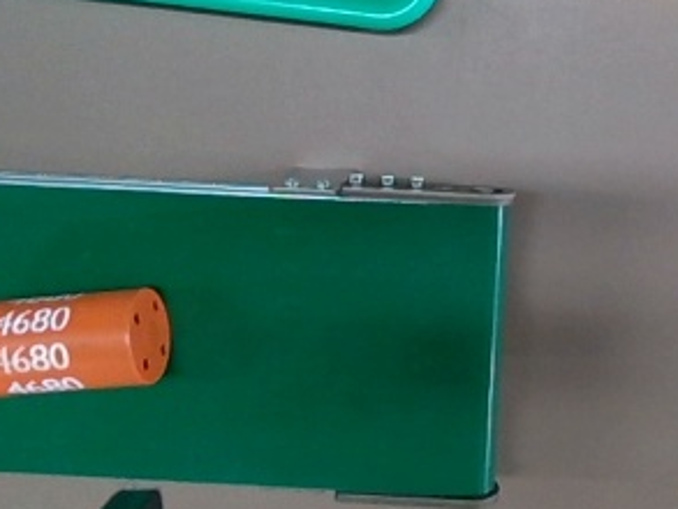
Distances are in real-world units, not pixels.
Q1. What's the distance between the spot at pixel (452, 271) and the spot at pixel (436, 297)?
A1. Roughly 0.6 in.

Q2. Camera-to-spot at pixel (572, 114) range?
A2. Roughly 18.2 in.

Q3. How far off is the spot at pixel (295, 470) from the spot at pixel (646, 304)?
A3. Roughly 8.1 in.

Q4. depth of the spot at pixel (646, 304)
A4. Roughly 18.9 in.

Q5. distance from camera to the spot at pixel (514, 223)?
A5. Roughly 19.0 in.

